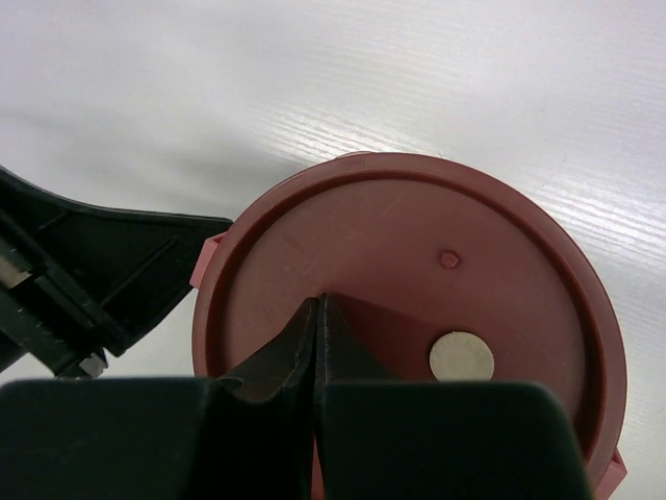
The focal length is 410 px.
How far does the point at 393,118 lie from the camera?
11.20 inches

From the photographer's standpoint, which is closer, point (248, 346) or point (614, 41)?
point (248, 346)

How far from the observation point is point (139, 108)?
0.342 meters

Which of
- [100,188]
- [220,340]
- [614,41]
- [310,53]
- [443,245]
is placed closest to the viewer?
[443,245]

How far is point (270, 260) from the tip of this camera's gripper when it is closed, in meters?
0.025

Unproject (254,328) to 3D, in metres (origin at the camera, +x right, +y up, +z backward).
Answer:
(-0.031, -0.029, -0.157)

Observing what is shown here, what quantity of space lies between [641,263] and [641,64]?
0.391 feet

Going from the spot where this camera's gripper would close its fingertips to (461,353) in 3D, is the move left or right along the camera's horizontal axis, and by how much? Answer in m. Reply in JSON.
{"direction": "right", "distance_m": 0.047}

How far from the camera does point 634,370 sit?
0.262 metres

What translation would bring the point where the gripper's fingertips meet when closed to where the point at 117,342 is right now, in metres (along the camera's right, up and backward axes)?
(-0.089, -0.019, -0.027)

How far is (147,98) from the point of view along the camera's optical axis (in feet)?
1.110

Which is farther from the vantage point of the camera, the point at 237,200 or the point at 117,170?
the point at 117,170

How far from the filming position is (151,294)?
19.4 cm

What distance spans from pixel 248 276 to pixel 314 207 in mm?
37

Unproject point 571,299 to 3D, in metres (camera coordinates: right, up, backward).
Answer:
(0.074, -0.014, -0.127)

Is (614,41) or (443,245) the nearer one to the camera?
(443,245)

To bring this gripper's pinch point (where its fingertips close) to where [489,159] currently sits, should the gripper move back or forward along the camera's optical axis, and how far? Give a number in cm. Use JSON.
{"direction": "forward", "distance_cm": 12.1}

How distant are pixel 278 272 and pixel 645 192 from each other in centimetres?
23.6

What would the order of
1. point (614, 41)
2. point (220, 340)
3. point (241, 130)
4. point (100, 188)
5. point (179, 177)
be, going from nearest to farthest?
point (220, 340) < point (614, 41) < point (241, 130) < point (179, 177) < point (100, 188)

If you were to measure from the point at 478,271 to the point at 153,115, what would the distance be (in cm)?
30.9

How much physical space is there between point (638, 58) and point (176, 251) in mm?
285

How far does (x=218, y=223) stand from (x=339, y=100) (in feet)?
0.453

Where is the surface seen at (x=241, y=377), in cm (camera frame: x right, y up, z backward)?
(-1.8, -2.3, -7.7)

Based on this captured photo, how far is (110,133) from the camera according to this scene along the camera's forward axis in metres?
0.353

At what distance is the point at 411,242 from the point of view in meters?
0.138

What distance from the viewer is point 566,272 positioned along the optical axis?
123 mm

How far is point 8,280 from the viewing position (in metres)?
0.149
